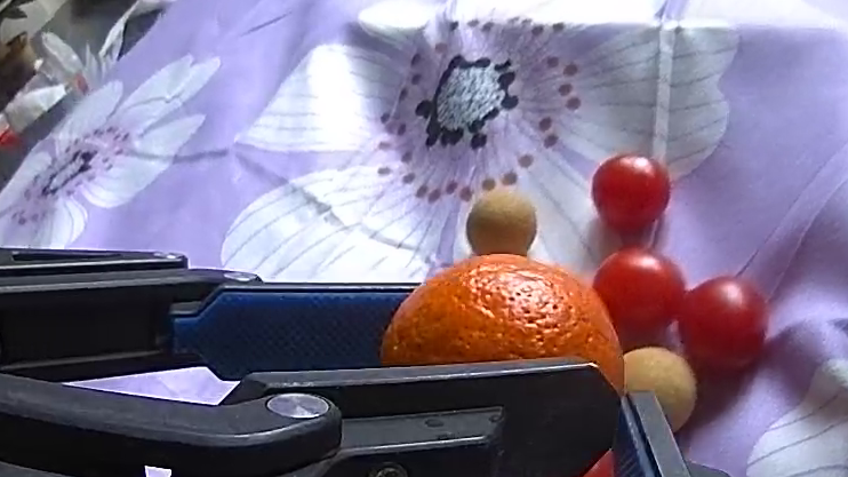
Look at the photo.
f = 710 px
What does the tomato seen at (632, 190) measure across, in centimetres?
=> Looks like 2.7cm.
Quick one: depth of the tomato seen at (632, 190), in centimetres?
=> 24.5cm.
